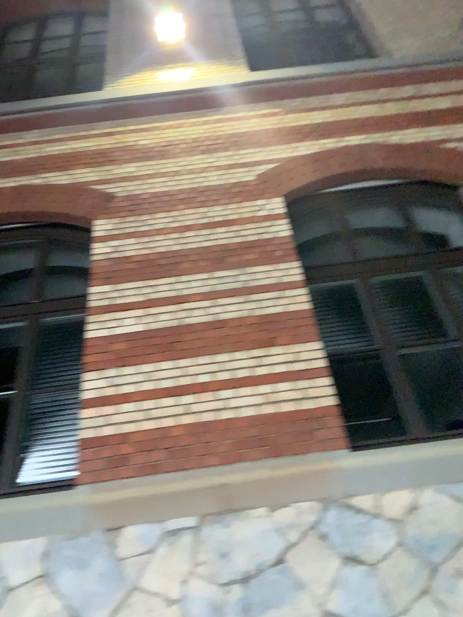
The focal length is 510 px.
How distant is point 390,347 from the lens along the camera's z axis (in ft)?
12.8

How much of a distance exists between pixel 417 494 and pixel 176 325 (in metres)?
1.93

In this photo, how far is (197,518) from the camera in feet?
9.20

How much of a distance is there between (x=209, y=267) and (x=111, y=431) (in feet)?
4.96

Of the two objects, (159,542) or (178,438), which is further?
(178,438)

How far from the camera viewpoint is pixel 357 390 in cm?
369

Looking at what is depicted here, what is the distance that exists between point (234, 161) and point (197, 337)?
6.84ft

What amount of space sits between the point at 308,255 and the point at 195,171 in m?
1.39

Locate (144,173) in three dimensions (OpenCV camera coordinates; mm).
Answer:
(-819, -1232, 4902)

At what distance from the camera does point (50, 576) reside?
266 cm

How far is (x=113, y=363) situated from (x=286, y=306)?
133 centimetres

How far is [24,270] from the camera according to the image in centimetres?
454

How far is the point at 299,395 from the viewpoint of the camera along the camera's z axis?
3.37 m

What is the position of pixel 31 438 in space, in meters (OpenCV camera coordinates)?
(-1.39, 0.95, 3.59)

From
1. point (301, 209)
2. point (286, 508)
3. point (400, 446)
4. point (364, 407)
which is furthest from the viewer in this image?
point (301, 209)

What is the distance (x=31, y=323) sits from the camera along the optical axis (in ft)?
13.9

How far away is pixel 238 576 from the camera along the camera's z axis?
2.62 meters

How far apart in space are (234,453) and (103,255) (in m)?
2.01

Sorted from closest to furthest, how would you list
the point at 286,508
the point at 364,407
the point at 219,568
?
the point at 219,568
the point at 286,508
the point at 364,407

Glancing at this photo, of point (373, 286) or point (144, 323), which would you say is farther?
point (373, 286)

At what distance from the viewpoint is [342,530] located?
8.99ft

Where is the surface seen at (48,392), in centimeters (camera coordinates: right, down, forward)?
(-133, 66, 374)

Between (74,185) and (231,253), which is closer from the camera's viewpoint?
(231,253)
